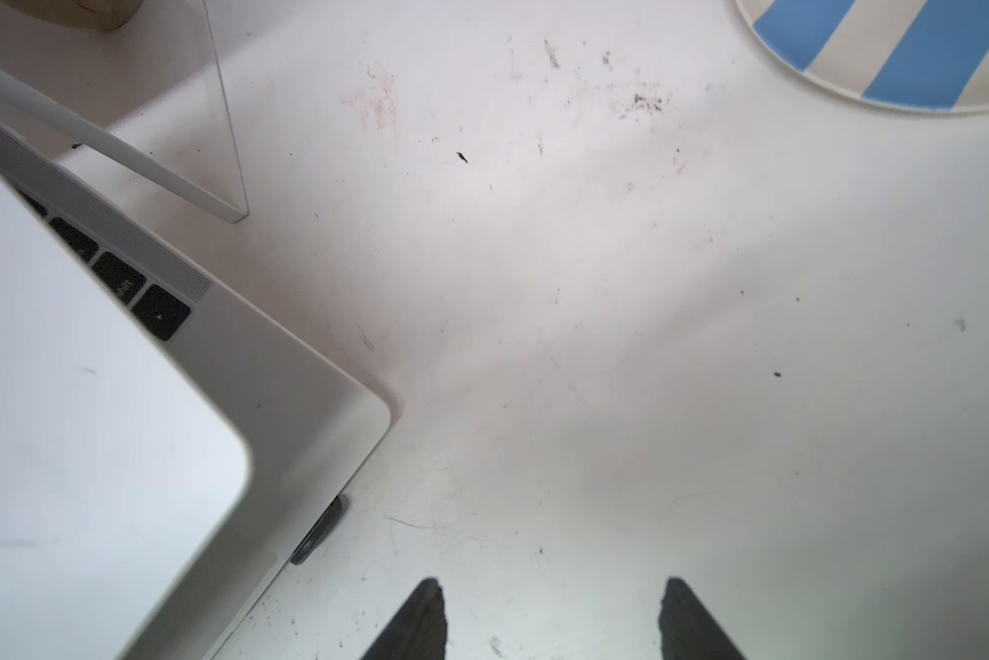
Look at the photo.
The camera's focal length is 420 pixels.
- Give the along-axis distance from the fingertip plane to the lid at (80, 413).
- Close to 2.9 cm.
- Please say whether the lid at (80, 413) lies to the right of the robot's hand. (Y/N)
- N.
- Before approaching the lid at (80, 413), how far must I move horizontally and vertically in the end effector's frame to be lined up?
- It's 12.3 cm to the left and 2.8 cm up.
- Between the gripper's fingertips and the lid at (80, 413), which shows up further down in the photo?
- The gripper's fingertips are further down in the photo.
